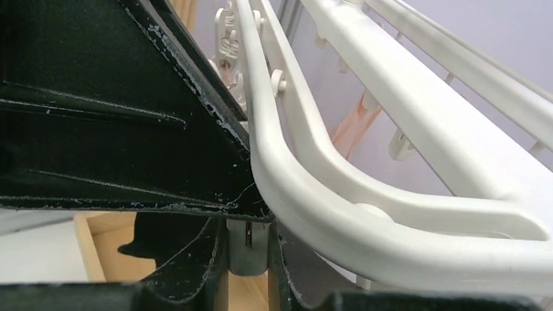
Depth reading at the clip near (246, 247)? Answer in inches. Round it. Roughly 5 inches.
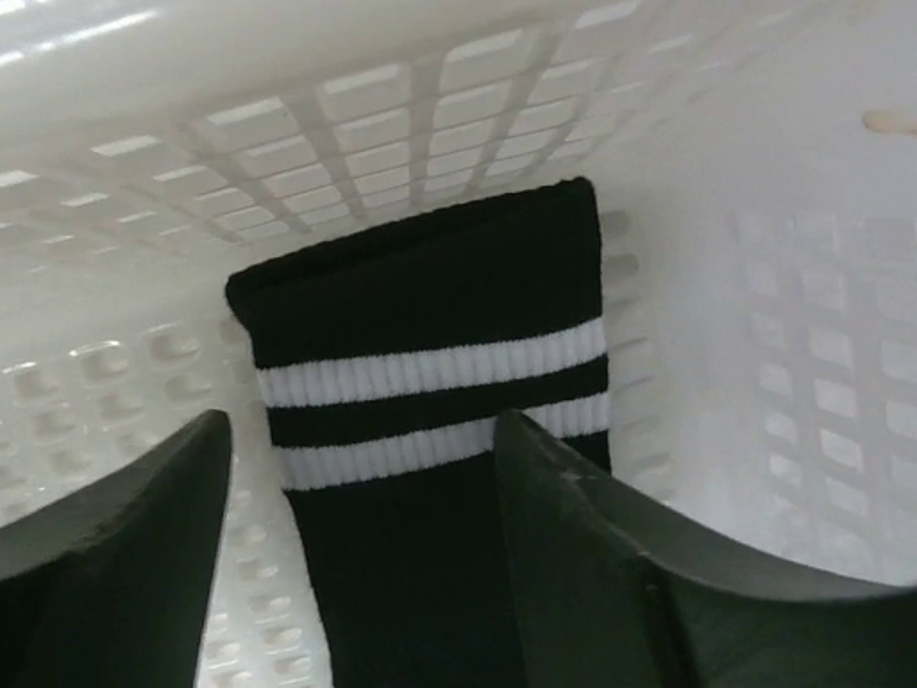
Depth reading at the white-striped black sock near (424, 302)? Answer in inches. Round it. Roughly 6 inches.
